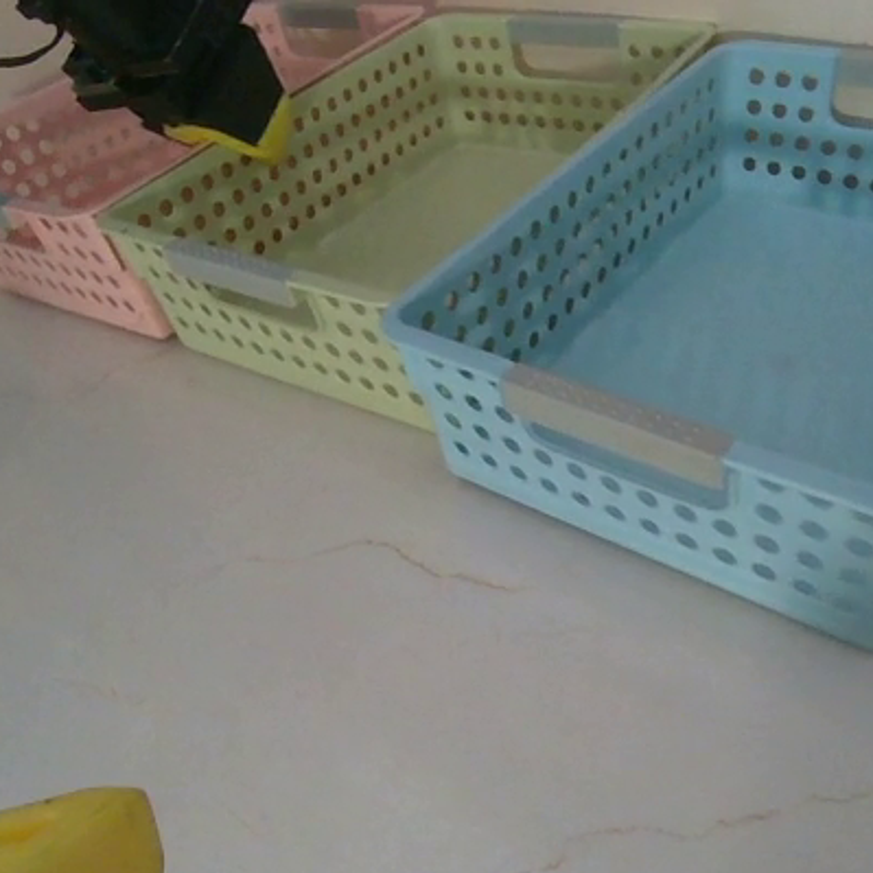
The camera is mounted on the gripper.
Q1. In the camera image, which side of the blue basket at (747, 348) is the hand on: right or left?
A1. left

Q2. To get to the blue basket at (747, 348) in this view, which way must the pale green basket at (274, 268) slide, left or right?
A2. right

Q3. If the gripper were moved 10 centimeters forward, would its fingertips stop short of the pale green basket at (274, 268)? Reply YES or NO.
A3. YES.

